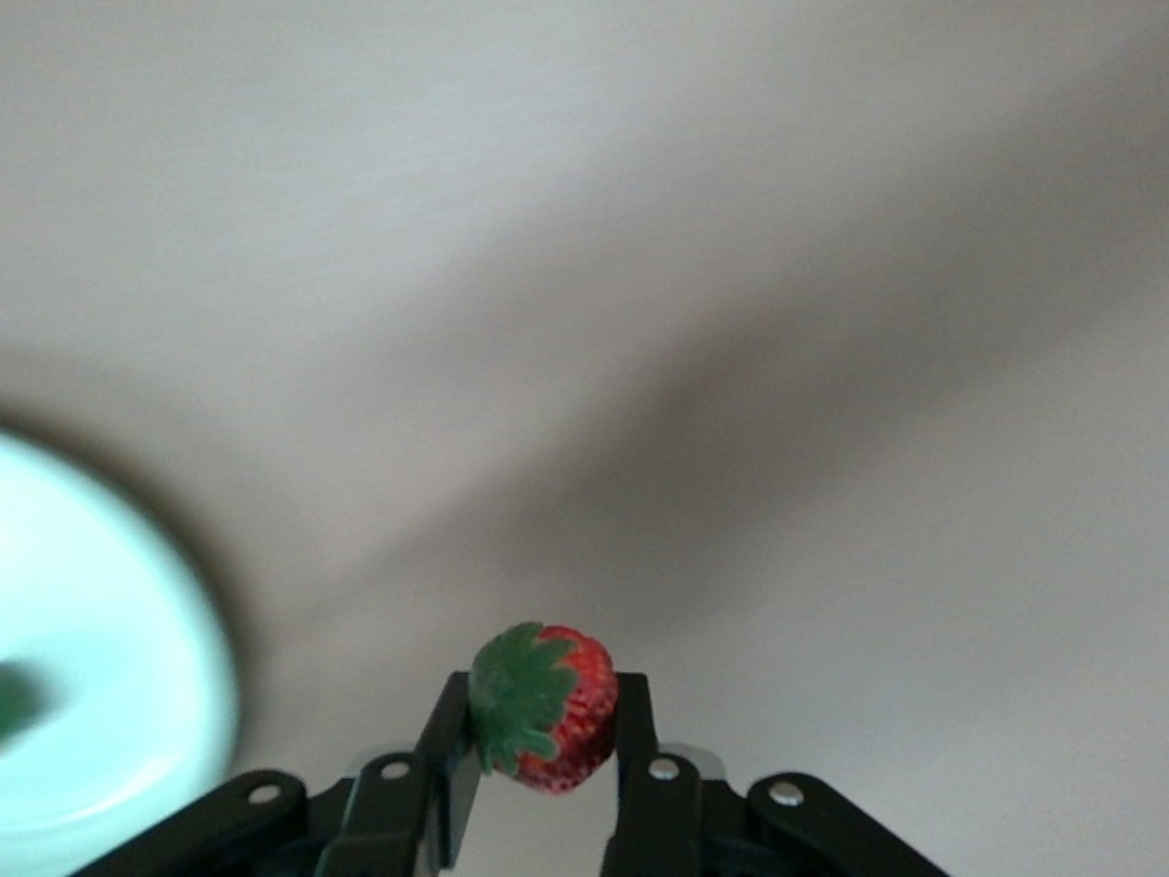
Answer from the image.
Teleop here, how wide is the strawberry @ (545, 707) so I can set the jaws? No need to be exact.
30 mm
